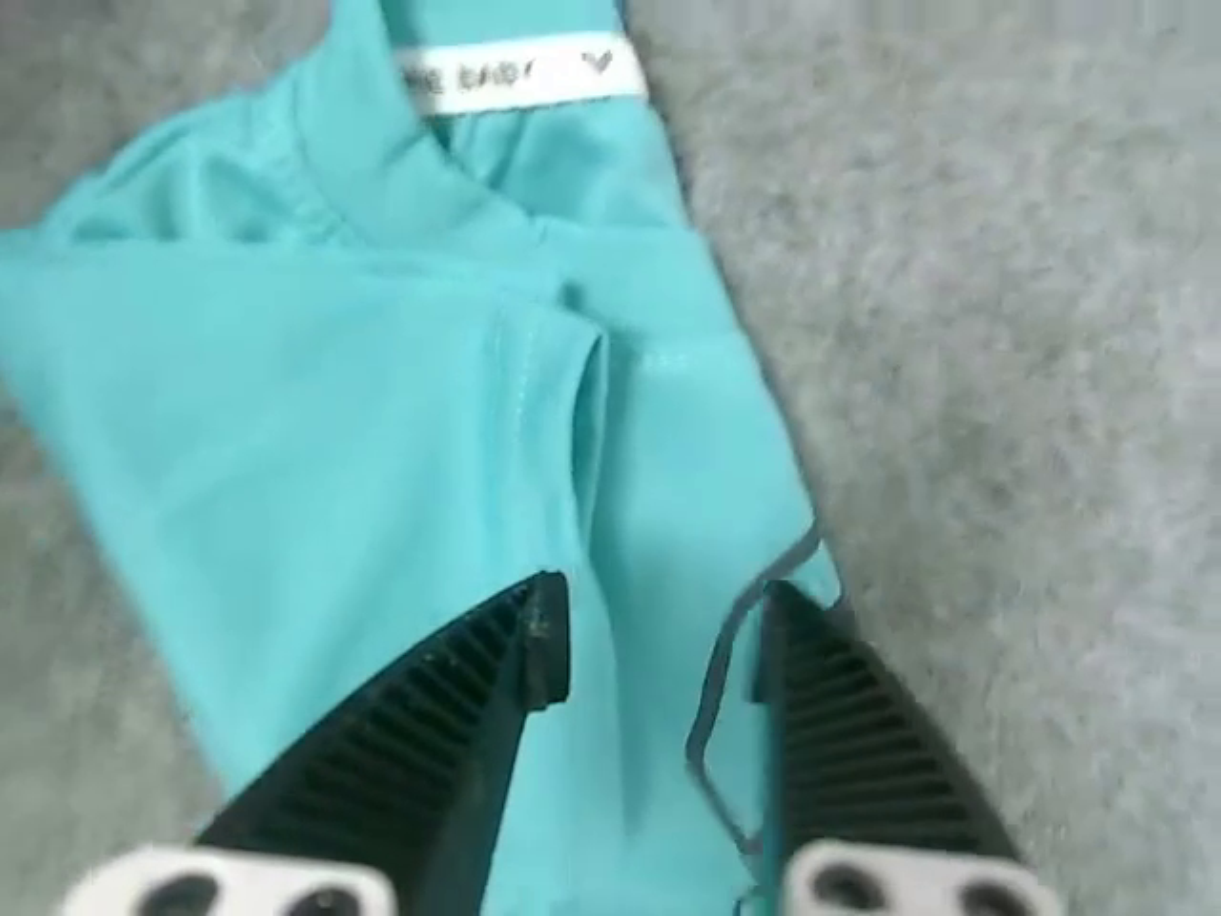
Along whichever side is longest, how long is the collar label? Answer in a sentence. It's about 0.04 m long.
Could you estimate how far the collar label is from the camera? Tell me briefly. 0.16 m or so.
